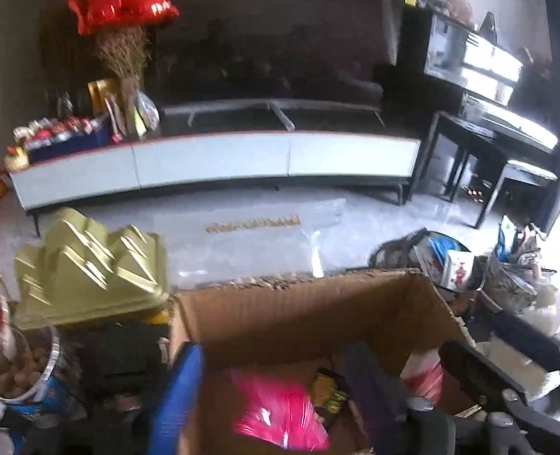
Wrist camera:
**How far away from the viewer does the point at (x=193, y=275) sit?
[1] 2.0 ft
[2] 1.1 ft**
[2] 1.1 ft

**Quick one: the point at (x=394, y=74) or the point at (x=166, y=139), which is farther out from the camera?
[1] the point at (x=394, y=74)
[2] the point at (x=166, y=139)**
[1] the point at (x=394, y=74)

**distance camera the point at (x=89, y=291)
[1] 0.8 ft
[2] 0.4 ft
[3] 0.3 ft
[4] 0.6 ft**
[1] 0.8 ft

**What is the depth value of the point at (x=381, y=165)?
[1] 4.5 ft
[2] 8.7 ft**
[1] 4.5 ft

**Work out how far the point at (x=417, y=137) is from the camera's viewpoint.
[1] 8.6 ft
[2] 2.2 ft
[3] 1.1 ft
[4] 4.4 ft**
[4] 4.4 ft

